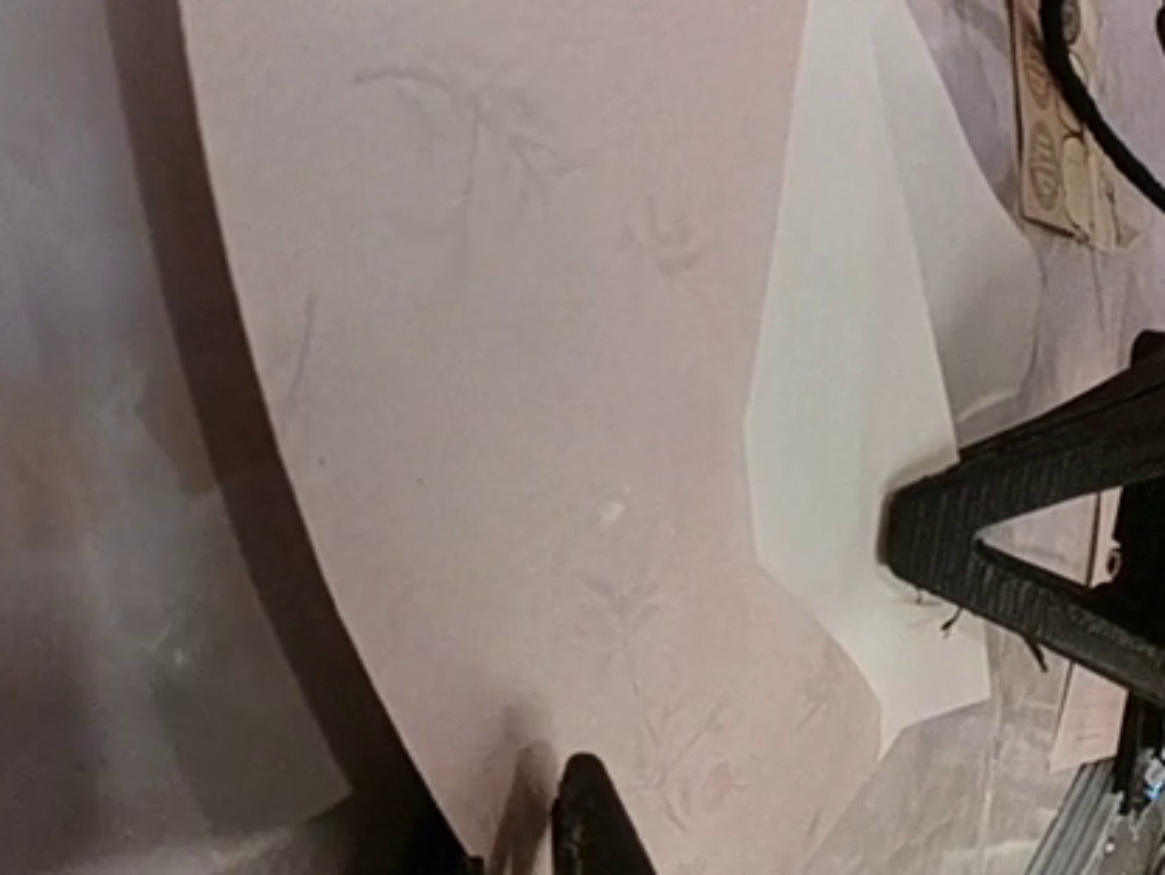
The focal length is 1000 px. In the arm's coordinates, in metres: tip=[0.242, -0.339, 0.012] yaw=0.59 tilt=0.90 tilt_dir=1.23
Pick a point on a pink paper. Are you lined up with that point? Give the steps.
Pink paper: at (496, 32)
Going straight down, the gripper lands at: (518, 790)
Error right in the picture ≈ 0.000 m
Error up in the picture ≈ 0.077 m
Picture right, in the arm's axes = (cos(yaw), sin(yaw)) = (cos(0.59), sin(0.59)) = (0.831, 0.556)
Picture up, in the arm's axes = (-sin(yaw), cos(yaw)) = (-0.556, 0.831)
Move = error right · picture right + error up · picture up = 0.000 · (0.831, 0.556) + 0.077 · (-0.556, 0.831) = (-0.043, 0.064) m
Target = tip + move = (0.242, -0.339) + (-0.043, 0.064) = (0.199, -0.275) m
Length of the move = √((-0.043)² + 0.064²) = 0.077 m
Lined up (within 0.02 m)? 0.077 ≥ 0.02, so no
